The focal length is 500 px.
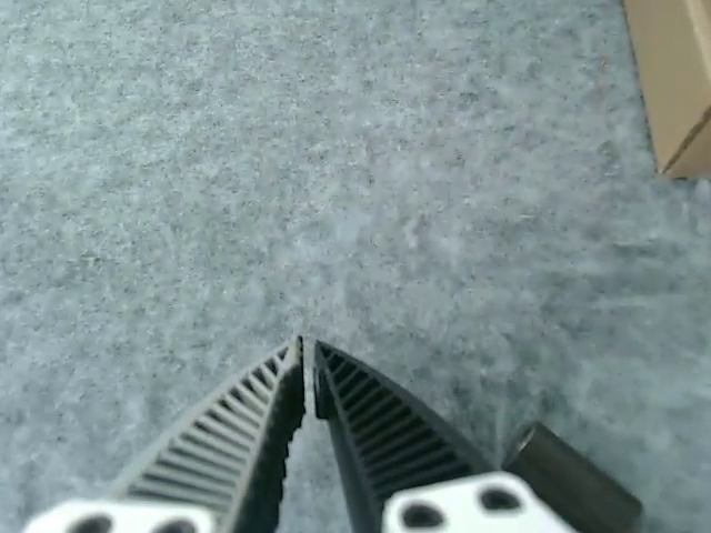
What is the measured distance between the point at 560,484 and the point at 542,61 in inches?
6.35

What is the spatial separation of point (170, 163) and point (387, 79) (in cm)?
9.6

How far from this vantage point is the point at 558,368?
16.5 centimetres

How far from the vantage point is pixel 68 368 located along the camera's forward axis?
7.04 inches

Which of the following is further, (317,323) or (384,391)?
(317,323)

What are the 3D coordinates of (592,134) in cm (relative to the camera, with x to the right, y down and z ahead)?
(9.0, -5.2, 19.1)

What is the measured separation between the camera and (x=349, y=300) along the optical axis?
0.18 metres

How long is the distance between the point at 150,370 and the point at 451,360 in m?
0.10

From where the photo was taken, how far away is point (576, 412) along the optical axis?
0.16m

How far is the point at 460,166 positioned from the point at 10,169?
0.19m

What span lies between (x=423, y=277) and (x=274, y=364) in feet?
0.25

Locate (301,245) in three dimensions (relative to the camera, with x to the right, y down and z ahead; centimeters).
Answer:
(-2.0, -0.9, 18.7)

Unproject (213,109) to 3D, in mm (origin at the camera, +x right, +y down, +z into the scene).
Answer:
(-60, -68, 213)

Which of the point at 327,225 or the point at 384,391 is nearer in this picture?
the point at 384,391

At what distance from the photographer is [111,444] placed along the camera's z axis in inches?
6.59

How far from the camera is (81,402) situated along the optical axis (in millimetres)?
174

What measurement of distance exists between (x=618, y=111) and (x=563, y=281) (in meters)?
0.07

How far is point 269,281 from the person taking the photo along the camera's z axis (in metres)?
0.18

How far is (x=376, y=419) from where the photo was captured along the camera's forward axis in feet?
0.32

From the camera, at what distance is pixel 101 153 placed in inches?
8.26
